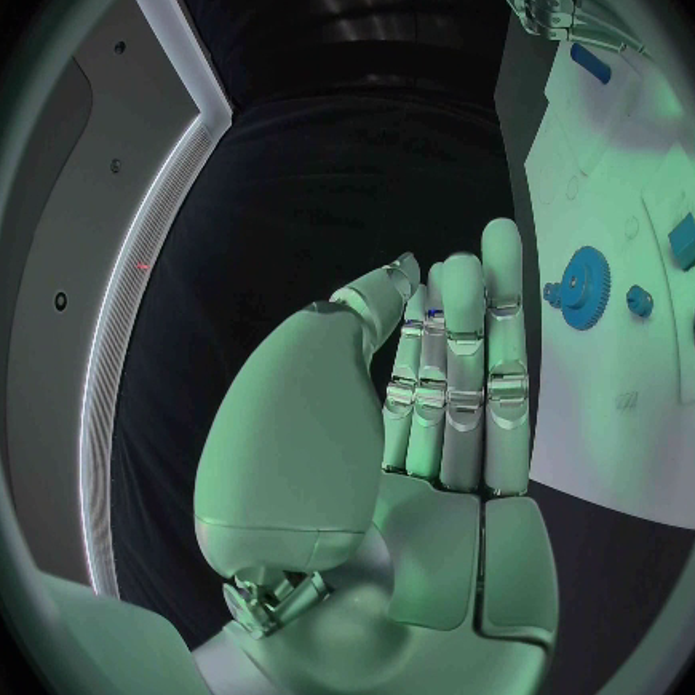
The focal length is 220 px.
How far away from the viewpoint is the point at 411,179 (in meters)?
0.715

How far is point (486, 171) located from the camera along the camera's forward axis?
0.663 m

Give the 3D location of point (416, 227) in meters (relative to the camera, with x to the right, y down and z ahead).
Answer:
(0.229, -0.327, 0.671)

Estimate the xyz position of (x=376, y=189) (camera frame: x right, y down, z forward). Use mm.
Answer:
(102, -480, 735)

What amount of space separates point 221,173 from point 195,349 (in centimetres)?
85.3

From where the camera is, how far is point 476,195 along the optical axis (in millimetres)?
651

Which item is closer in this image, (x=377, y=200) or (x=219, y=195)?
(x=377, y=200)

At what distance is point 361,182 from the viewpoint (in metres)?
0.755

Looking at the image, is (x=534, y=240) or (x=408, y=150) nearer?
(x=534, y=240)

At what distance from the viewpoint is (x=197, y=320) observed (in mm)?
796

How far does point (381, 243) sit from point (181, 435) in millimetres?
966

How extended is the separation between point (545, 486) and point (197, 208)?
1.534 m

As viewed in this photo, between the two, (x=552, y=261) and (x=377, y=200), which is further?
(x=377, y=200)

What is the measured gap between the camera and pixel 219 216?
35.52 inches

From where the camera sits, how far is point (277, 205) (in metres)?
0.822

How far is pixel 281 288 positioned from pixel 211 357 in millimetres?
350

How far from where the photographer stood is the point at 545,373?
18.4 centimetres
